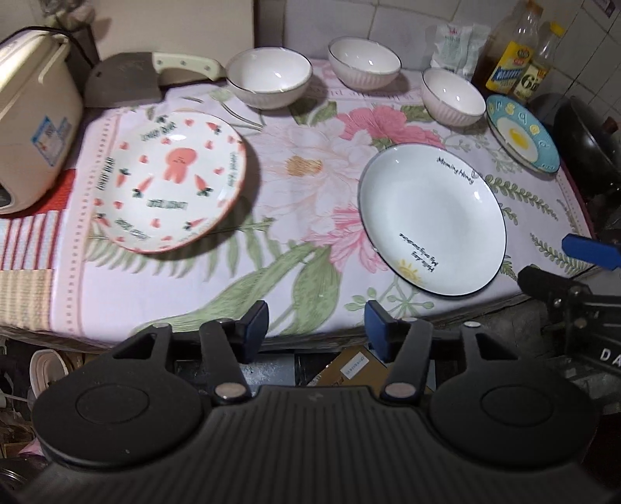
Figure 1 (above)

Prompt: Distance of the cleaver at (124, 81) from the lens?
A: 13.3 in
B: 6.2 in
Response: A: 13.3 in

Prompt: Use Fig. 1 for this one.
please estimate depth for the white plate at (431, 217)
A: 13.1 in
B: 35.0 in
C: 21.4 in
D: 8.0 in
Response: A: 13.1 in

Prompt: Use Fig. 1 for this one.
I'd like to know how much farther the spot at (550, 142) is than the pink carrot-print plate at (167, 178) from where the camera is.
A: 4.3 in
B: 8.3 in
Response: A: 4.3 in

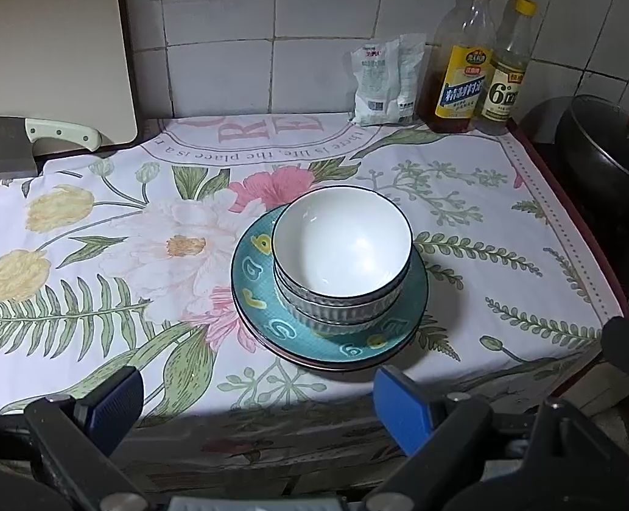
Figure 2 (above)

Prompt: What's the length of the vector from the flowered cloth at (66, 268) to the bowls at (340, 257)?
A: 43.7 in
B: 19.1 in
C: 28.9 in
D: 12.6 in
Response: D: 12.6 in

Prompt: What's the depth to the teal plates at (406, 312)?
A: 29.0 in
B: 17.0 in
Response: B: 17.0 in

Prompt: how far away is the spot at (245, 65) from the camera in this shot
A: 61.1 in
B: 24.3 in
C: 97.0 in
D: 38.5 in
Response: B: 24.3 in

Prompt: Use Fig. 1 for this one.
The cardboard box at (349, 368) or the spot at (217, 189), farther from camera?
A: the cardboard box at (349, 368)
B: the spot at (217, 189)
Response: A: the cardboard box at (349, 368)

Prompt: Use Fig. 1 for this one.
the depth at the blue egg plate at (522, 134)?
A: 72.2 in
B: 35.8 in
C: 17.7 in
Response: C: 17.7 in

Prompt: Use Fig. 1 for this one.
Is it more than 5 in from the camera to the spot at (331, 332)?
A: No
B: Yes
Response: B: Yes

